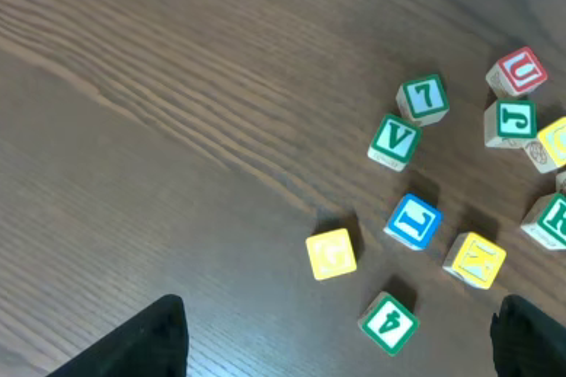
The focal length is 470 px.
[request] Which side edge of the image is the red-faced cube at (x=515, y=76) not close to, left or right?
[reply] left
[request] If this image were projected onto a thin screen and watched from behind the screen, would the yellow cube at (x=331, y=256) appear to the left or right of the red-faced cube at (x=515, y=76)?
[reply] right
